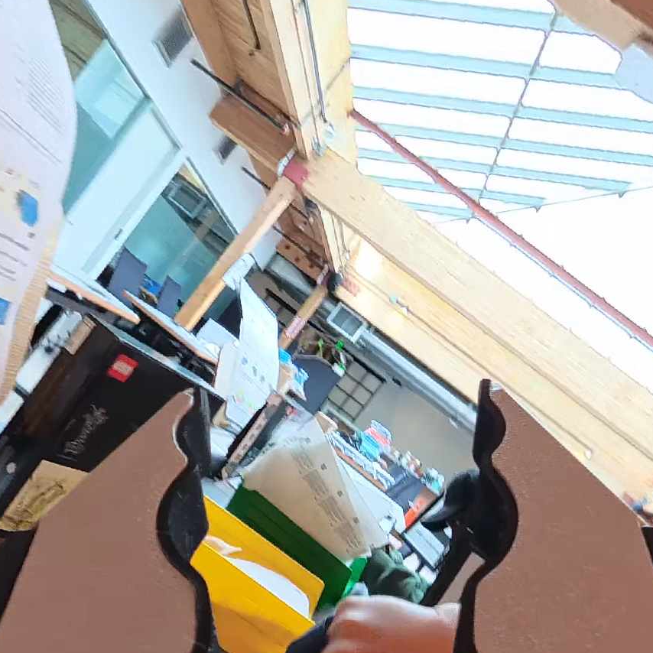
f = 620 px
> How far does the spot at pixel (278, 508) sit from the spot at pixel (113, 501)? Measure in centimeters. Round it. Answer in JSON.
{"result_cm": 108}
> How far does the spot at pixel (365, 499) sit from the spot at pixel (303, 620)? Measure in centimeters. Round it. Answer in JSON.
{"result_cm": 42}
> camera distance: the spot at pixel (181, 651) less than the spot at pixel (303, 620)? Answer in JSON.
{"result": true}
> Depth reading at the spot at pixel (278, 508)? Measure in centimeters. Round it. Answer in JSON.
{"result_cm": 112}
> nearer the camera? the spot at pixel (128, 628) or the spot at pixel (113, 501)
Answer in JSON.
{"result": "spot at pixel (128, 628)"}
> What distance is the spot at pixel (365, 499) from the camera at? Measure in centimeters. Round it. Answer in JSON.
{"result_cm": 113}
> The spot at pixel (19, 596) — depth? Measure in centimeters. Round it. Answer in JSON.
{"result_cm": 8}
